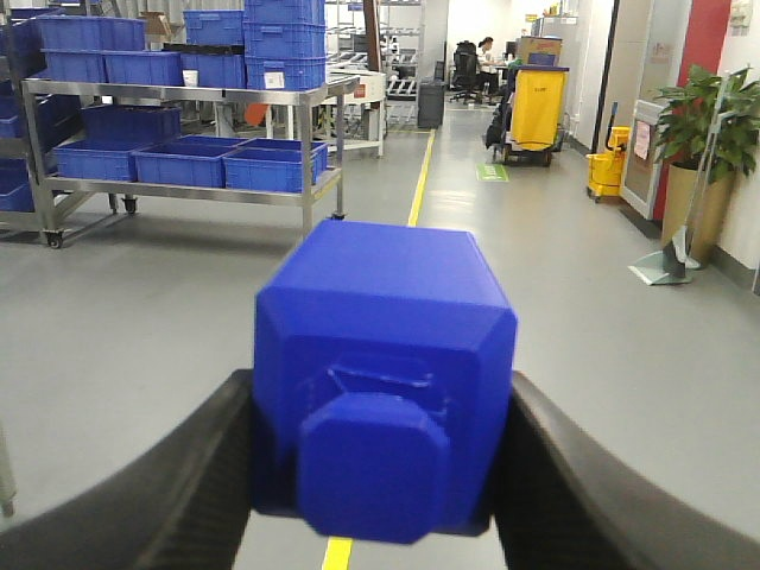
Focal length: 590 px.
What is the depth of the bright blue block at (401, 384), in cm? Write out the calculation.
Real span ≈ 4.7 cm
Opposite edges: (252, 371), (510, 394)
Apparent span = sqrt((510 - 252)^2 + (394 - 371)^2) = 259 px
Distance from the camera = focal length * real span / apparent span = 590 * 4.7 / 259 = 10.7 cm
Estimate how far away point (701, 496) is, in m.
1.585
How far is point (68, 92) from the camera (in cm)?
295.6
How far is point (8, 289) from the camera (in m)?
2.691
